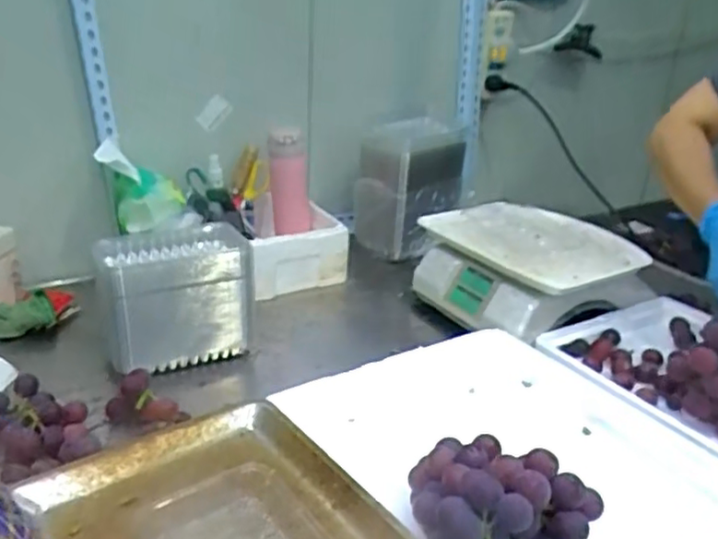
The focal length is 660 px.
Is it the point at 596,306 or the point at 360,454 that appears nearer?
the point at 360,454

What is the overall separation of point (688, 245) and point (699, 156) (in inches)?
18.40

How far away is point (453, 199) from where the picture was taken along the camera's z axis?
1.275 meters

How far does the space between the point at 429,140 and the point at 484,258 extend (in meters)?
0.373

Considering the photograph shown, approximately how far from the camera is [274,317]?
3.321 ft

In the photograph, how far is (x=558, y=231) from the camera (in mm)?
1096

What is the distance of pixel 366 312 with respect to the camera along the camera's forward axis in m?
1.089

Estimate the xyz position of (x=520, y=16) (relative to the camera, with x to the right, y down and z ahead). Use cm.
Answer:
(32.5, -51.1, 136.6)

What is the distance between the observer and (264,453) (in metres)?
0.576

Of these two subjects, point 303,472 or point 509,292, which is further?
point 509,292

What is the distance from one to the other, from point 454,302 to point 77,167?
2.009ft

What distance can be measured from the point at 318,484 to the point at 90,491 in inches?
7.18

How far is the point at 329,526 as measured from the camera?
0.507 m

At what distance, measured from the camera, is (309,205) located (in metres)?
1.161

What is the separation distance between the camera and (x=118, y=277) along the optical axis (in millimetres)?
758

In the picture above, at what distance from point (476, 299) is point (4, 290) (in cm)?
69.3

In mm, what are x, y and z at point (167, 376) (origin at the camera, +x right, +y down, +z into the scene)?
(-249, 139, 848)

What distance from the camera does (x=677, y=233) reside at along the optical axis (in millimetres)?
1479

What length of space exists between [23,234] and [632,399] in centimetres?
89.7

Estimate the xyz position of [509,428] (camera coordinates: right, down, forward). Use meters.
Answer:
(0.180, 0.192, 0.814)

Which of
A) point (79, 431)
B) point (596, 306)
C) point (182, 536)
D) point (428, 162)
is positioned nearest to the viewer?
point (182, 536)

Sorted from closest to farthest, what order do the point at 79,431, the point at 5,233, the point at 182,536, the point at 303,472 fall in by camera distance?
the point at 182,536, the point at 303,472, the point at 79,431, the point at 5,233
